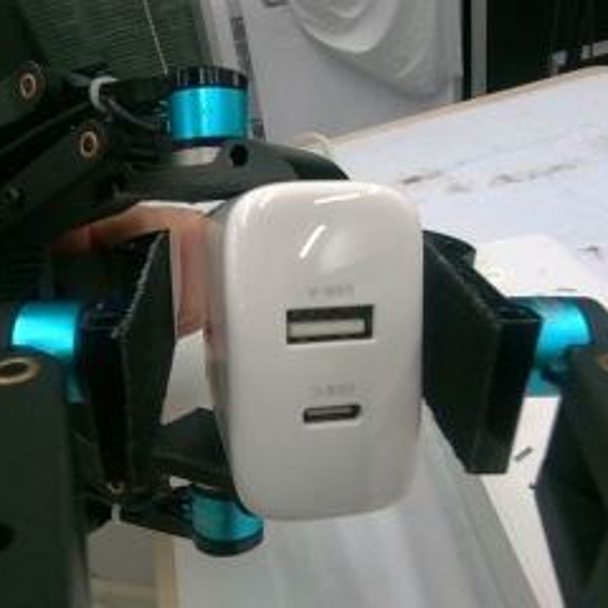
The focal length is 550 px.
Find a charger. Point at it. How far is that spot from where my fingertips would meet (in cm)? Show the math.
Where the fingertips would meet: at (286, 335), depth ≈ 11.2 cm
Charger: at (312, 241), depth ≈ 7.3 cm
Forward = object depth − fingertip depth = 7.3 − 11.2 = -3.9 cm
Right of the fingertips ≈ 0.0 cm
Down from the fingertips ≈ -1.5 cm
Total distance = √(forward² + right² + down²) = √((-3.9)² + 0.0² + (-1.5)²) = 4.2 cm
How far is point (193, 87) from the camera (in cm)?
9.6
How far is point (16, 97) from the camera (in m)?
0.116
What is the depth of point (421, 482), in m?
0.213
